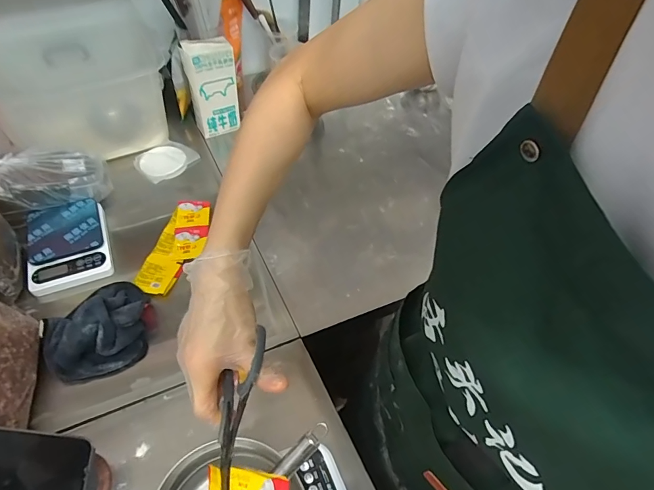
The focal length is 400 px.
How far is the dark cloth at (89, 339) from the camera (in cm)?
61.2
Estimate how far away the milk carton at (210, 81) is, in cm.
89.8
